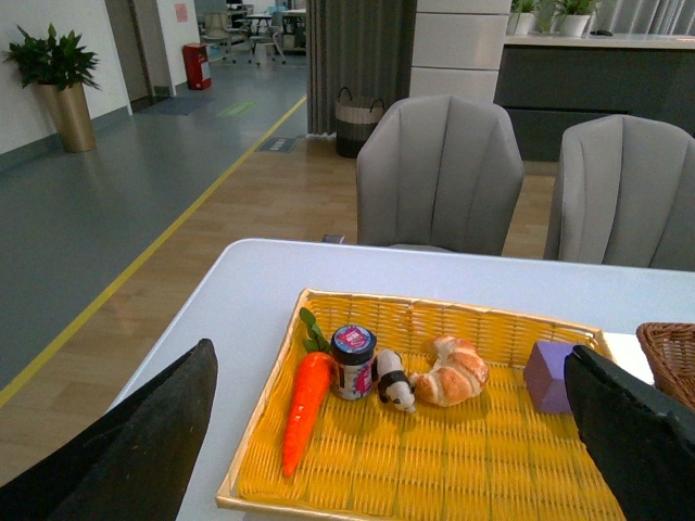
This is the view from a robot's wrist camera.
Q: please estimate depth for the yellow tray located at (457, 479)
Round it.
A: 42 cm
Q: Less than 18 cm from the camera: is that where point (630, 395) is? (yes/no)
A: yes
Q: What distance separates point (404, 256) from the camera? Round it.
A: 83 cm
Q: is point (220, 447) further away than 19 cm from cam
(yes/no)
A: yes
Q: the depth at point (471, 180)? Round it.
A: 109 cm
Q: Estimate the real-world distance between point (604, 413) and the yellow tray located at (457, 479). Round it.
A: 38 cm
